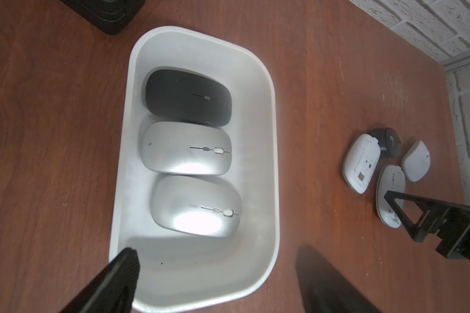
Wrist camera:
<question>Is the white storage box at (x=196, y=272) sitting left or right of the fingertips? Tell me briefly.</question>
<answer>Left, that's it.</answer>
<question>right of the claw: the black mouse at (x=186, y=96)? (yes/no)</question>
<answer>No.</answer>
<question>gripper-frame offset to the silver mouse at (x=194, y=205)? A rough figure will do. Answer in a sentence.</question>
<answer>The hand-frame displacement from the fingertips to the silver mouse at (x=194, y=205) is 27 mm left, 75 mm down and 105 mm forward.</answer>
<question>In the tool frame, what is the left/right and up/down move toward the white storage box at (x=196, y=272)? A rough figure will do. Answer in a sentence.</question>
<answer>The gripper should go 24 mm left and 129 mm down.</answer>
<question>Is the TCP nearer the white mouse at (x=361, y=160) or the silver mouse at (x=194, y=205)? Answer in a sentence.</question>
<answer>The silver mouse sits closer.</answer>
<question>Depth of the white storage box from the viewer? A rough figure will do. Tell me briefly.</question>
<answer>216 mm, roughly.</answer>
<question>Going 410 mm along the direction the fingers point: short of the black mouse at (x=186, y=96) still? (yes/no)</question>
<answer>No.</answer>
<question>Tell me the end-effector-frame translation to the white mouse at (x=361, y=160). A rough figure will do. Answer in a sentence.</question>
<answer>In the end effector's own frame, reaching the white mouse at (x=361, y=160) takes a move of 254 mm right, 109 mm down and 242 mm forward.</answer>
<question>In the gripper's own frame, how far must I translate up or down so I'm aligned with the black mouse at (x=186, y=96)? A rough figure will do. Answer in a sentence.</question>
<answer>The up/down offset of the black mouse at (x=186, y=96) from the tool axis, in the gripper frame, is 20 mm up.</answer>
